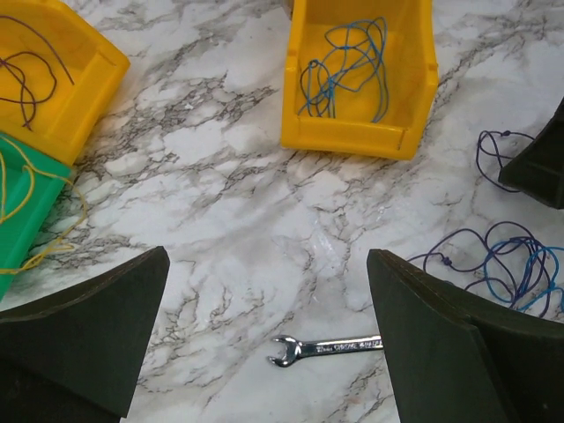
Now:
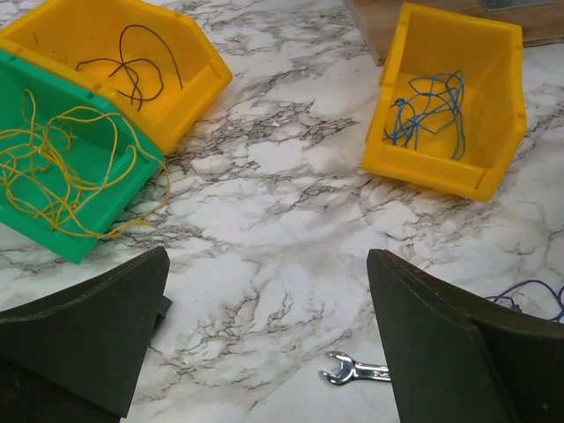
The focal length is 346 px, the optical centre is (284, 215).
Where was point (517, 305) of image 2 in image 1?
[447, 257]
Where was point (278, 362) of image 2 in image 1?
[226, 356]
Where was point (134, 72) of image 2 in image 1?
[18, 69]
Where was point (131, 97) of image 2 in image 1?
[20, 102]
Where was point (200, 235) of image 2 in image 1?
[128, 244]
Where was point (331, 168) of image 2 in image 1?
[254, 147]
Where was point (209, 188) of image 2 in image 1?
[128, 191]
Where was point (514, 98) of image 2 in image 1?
[424, 47]
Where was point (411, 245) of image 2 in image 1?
[343, 215]
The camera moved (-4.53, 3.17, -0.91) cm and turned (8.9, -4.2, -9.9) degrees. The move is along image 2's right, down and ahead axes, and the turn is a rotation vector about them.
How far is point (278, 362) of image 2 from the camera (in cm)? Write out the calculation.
Match in image 1: (226, 356)
Lens distortion: small
Without the rotation = (226, 356) rotated by (-8.9, 4.2, 9.9) degrees = (219, 410)
Parallax in x = 219 - 278 = -59 px
Pixels from centre = 219 - 284 = -65 px
Depth = (focal length × move right - pixels from centre × move ahead) / parallax = (346 × (-4.53) - (-65) × (-0.91)) / (-59) = (-1567.38 - 59.15) / (-59) = -1626.53 / (-59) = 27.6 cm
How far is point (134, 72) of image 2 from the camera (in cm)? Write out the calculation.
Match in image 1: (18, 69)
Lens distortion: small
Without the rotation = (18, 69) rotated by (-8.9, 4.2, 9.9) degrees = (91, 98)
Parallax in x = 91 - 134 = -43 px
Pixels from centre = 91 - 284 = -193 px
Depth = (focal length × move right - pixels from centre × move ahead) / parallax = (346 × (-4.53) - (-193) × (-0.91)) / (-43) = (-1567.38 - 175.63) / (-43) = -1743.01 / (-43) = 40.5 cm
